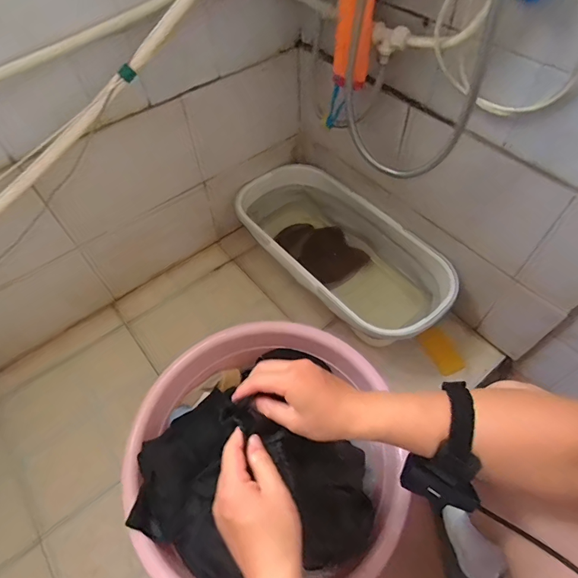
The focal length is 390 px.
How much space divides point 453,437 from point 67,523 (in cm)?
70.2

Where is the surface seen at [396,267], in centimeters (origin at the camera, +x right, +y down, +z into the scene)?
(25.2, -5.1, 91.2)

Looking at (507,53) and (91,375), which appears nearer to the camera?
(507,53)

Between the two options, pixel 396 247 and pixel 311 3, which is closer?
pixel 311 3

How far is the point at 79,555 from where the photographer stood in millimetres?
662

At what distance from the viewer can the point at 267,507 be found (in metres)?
0.333

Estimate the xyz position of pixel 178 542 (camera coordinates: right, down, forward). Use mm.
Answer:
(-140, 321, 496)

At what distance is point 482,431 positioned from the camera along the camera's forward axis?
366 millimetres

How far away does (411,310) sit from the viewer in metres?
0.845

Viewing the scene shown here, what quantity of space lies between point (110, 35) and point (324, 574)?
0.820 metres

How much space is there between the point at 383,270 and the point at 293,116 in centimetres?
42.5

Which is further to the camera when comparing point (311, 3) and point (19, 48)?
point (311, 3)

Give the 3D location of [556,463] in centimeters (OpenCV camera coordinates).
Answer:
(22.7, 14.8, 33.1)

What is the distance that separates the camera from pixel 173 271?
999 millimetres

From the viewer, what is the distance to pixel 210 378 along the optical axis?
2.283ft

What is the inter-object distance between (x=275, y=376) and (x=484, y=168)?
49.6 cm

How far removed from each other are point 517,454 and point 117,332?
2.655 feet

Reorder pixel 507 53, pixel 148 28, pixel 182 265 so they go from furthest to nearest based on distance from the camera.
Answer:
pixel 182 265 → pixel 148 28 → pixel 507 53

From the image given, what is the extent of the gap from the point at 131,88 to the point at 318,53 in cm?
35.4

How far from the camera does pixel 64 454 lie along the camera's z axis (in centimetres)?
77.6

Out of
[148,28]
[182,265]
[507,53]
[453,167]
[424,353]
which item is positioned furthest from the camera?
[182,265]

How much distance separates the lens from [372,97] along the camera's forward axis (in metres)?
0.708

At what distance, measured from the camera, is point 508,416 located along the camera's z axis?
350 millimetres
